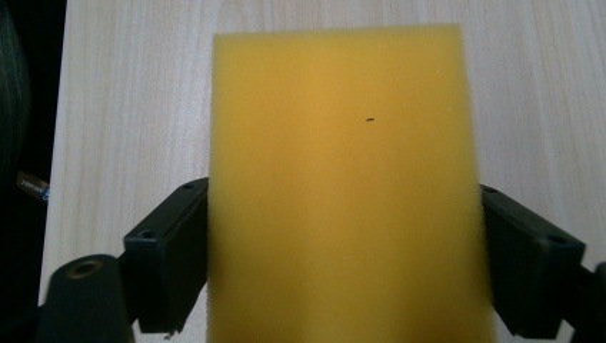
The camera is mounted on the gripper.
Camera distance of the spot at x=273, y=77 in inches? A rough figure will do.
~3 inches
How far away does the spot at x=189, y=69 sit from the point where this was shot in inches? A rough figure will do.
~5 inches
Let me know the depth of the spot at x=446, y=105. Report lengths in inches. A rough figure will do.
~3 inches
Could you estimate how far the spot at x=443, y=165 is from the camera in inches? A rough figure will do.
~3 inches
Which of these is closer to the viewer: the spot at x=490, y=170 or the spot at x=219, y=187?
the spot at x=219, y=187
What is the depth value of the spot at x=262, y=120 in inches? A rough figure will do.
~3 inches
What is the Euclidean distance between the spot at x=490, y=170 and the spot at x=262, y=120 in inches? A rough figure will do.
~3 inches
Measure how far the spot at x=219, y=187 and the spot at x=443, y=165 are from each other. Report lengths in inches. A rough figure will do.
~2 inches
